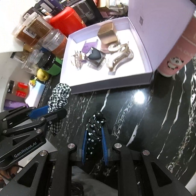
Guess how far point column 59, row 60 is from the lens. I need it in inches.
11.9

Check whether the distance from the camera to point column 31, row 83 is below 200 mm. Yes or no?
No

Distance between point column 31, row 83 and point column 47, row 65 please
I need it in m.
0.126

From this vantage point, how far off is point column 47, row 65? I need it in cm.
26.6

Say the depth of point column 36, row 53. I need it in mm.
265

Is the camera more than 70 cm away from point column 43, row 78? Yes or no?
No

